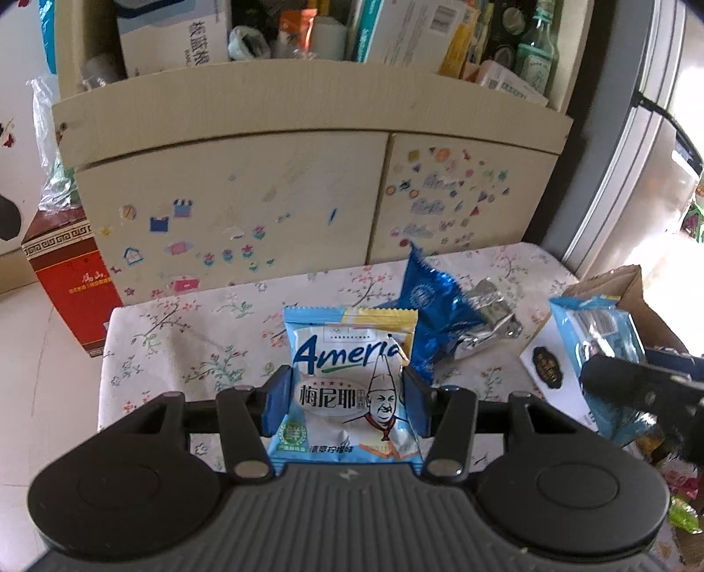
depth of the spot at (326,295): 31.8 cm
depth reading for the spot at (142,373): 22.8 cm
the spot at (389,369)-the spot at (493,399) closer to camera: The spot at (389,369)
3D distance between the spot at (241,520) and the spot at (389,369): 11.0 cm
camera-to-spot at (242,35) distance: 17.7 cm
more remote of the spot at (241,520) and the spot at (246,231): The spot at (246,231)
